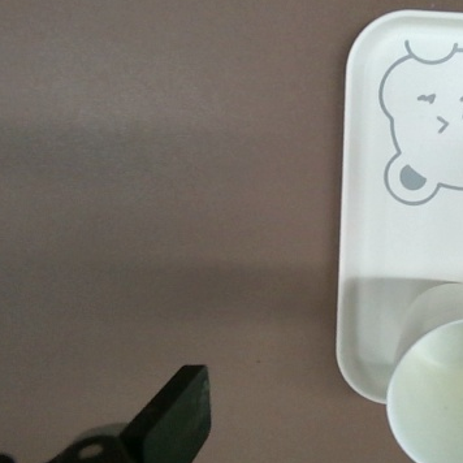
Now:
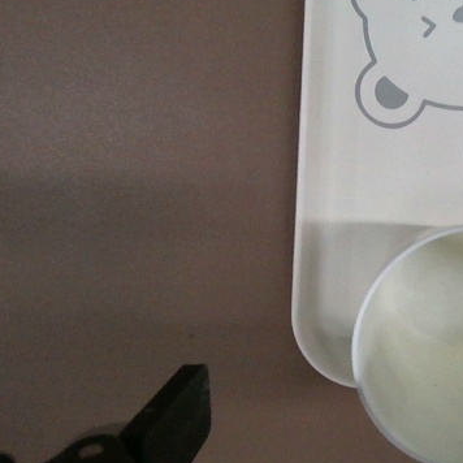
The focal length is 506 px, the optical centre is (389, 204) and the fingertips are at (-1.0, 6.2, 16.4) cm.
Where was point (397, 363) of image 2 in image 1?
[416, 391]
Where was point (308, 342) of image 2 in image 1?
[348, 367]
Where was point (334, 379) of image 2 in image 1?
[366, 395]
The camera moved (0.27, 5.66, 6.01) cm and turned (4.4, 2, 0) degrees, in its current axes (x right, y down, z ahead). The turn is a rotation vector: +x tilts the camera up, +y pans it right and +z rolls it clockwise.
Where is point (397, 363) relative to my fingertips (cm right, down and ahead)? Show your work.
Match in image 1: (416, 391)
Lens distortion: small
Without the rotation = (416, 391) rotated by (-4.4, -2, 0) degrees = (399, 436)
Disparity in y = 436 - 363 = 73 px
Pixels from centre = 436 - 204 = 232 px
Depth = (focal length * move down - pixels from centre * move ahead) / disparity = (506 * 5.66 - 232 * 6.01) / 73 = (2863.96 - 1394.32) / 73 = 1469.64 / 73 = 20.1 cm
Right of the camera = (x - centre x) * depth / focal length = (397 - 389) * 20.1 / 506 = 0.3 cm
Down from the camera = (y - centre y) * depth / focal length = (363 - 204) * 20.1 / 506 = 6.3 cm
From the fingertips = (right, down, depth) - fingertips = (0.3, 6.3, 20.1) - (-1.0, 6.2, 16.4) = (1.3, 0.1, 3.7) cm
Between the fingers? no
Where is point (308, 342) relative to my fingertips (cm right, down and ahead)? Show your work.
Match in image 1: (348, 367)
Lens distortion: small
Without the rotation = (348, 367) rotated by (-4.4, -2, 0) degrees = (329, 412)
Disparity in y = 412 - 342 = 70 px
Pixels from centre = 412 - 204 = 208 px
Depth = (focal length * move down - pixels from centre * move ahead) / disparity = (506 * 5.66 - 208 * 6.01) / 70 = (2863.96 - 1250.08) / 70 = 1613.88 / 70 = 23.1 cm
Right of the camera = (x - centre x) * depth / focal length = (308 - 389) * 23.1 / 506 = -3.7 cm
Down from the camera = (y - centre y) * depth / focal length = (342 - 204) * 23.1 / 506 = 6.3 cm
From the fingertips = (right, down, depth) - fingertips = (-3.7, 6.3, 23.1) - (-1.0, 6.2, 16.4) = (-2.7, 0.1, 6.7) cm
Between the fingers? no
